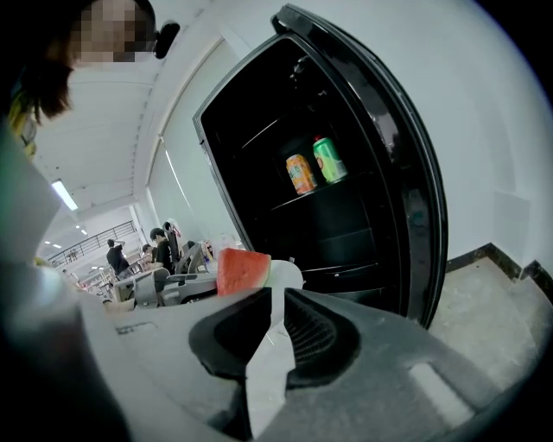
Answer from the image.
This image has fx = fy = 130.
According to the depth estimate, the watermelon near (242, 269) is 6 inches from the camera.
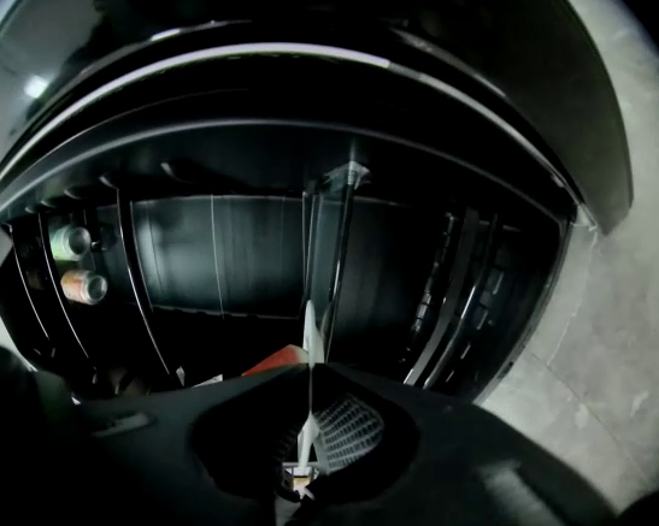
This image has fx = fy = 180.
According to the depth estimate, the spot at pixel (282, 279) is 15 inches from the camera.
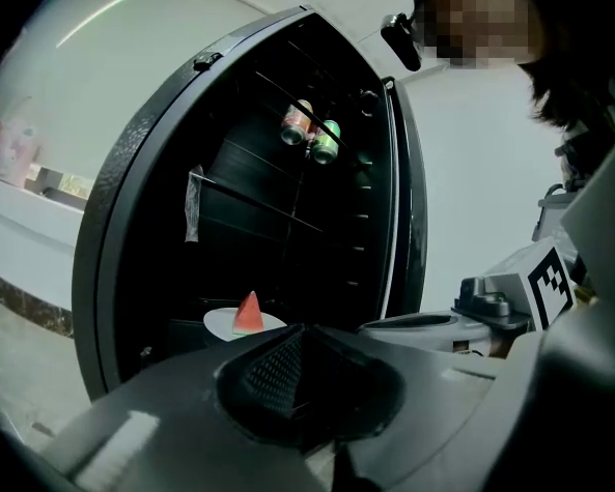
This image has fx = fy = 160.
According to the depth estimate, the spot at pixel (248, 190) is 16 inches from the camera.
